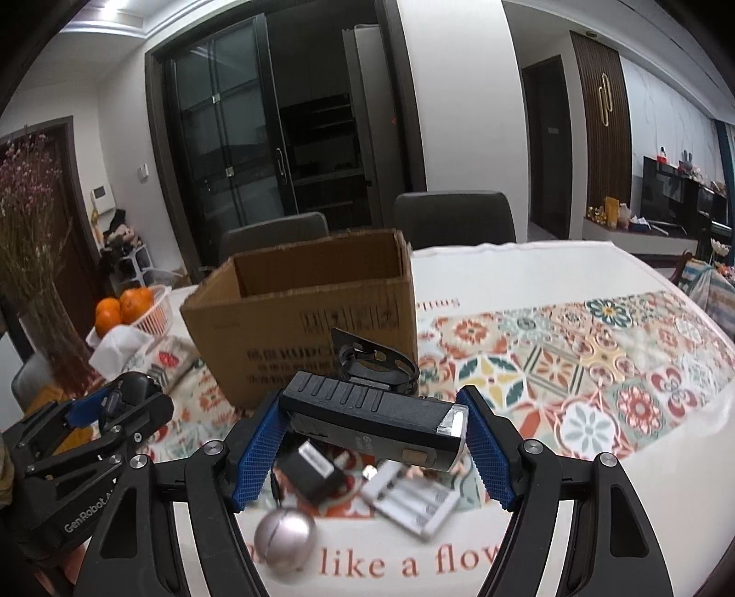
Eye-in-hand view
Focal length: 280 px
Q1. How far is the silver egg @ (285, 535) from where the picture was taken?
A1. It's 0.16m away.

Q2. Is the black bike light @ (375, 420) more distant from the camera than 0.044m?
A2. yes

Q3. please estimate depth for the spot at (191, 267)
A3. I'd estimate 1.59m.

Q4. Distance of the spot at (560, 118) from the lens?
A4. The depth is 1.88m.

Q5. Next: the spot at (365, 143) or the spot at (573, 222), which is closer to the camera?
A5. The spot at (365, 143) is the nearer one.

